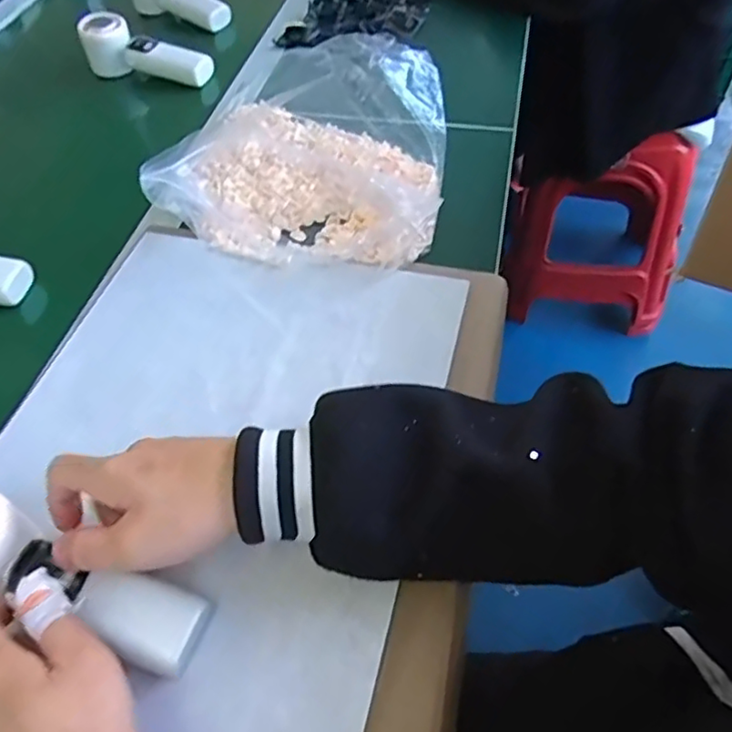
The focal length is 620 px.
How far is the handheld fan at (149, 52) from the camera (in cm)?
75.7
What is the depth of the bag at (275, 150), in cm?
58.7
